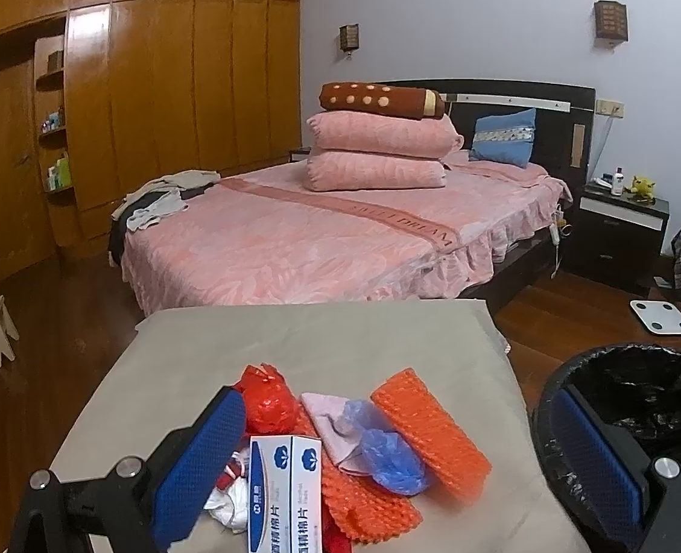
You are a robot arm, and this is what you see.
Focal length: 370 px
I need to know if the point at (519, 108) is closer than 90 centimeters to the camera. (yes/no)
No.
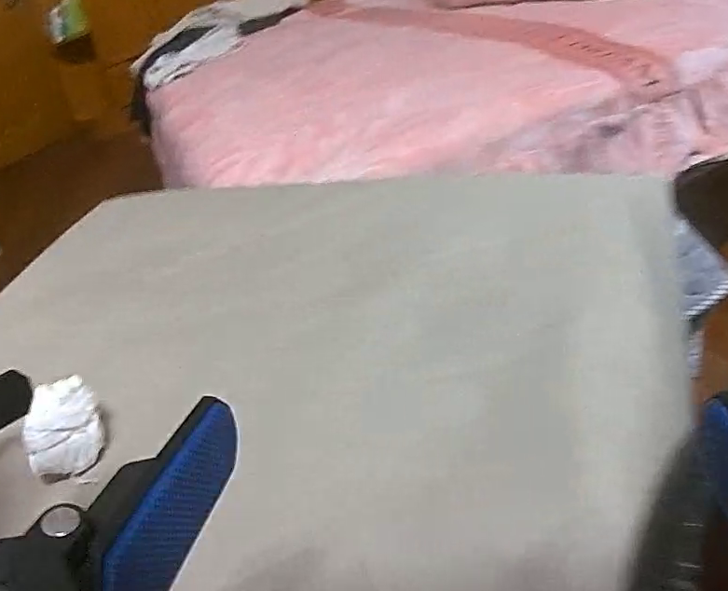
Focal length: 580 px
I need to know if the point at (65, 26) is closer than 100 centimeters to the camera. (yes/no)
No.
